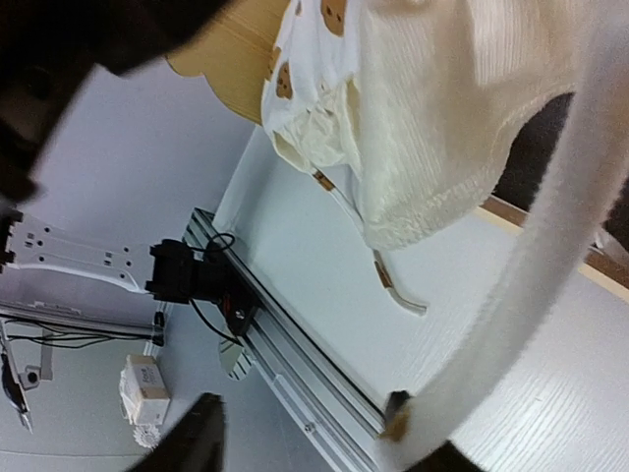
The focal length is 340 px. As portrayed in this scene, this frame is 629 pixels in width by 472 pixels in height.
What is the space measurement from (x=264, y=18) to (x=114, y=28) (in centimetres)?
35.5

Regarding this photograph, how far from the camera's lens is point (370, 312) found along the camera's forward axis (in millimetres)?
353

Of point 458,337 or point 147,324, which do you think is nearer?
point 458,337

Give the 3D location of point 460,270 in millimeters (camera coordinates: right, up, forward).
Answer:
(141, -32, 290)

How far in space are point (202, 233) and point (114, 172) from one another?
211 millimetres

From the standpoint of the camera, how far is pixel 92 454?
0.546 m

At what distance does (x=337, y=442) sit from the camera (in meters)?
0.326

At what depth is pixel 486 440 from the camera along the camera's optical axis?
0.229m

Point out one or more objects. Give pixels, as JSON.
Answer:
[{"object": "cushion tie", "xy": [550, 265]}]

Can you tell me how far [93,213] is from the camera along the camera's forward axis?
54.2cm

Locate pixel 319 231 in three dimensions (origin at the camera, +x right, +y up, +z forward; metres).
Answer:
(0.015, 0.007, 0.436)

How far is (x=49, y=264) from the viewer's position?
0.315 metres

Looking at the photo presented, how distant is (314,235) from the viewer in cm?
44.2

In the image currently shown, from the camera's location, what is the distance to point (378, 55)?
63mm

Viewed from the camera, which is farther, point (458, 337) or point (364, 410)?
point (364, 410)

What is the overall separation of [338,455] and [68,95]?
390 millimetres

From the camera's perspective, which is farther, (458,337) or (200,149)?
(200,149)

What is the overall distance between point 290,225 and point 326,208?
0.071 metres
